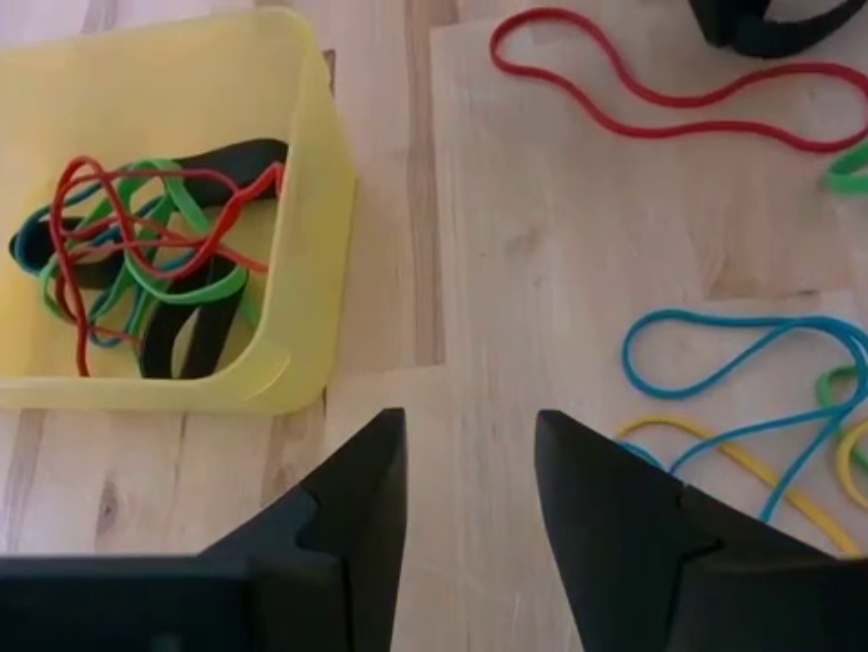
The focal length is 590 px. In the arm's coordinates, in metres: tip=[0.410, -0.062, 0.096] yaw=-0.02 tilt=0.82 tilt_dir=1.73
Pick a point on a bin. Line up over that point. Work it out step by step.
Bin: pixel (296, 309)
Spot straight below the gripper: (502, 507)
Offset right in the picture: about -0.053 m
Offset up in the picture: about 0.049 m
Picture right, in the arm's axes = (cos(yaw), sin(yaw)) = (cos(-0.02), sin(-0.02)) = (1.000, -0.020)
Picture up, in the arm's axes = (-sin(yaw), cos(yaw)) = (0.020, 1.000)
Move = offset right * picture right + offset up * picture up = -0.053 * (1.000, -0.020) + 0.049 * (0.020, 1.000) = (-0.052, 0.050) m
Target = tip + move = (0.410, -0.062) + (-0.052, 0.050) = (0.358, -0.012) m
Distance to move = sqrt((-0.052)^2 + 0.050^2) = 0.072 m
Lined up before moving (within 0.02 m)? 0.072 >= 0.02, so no
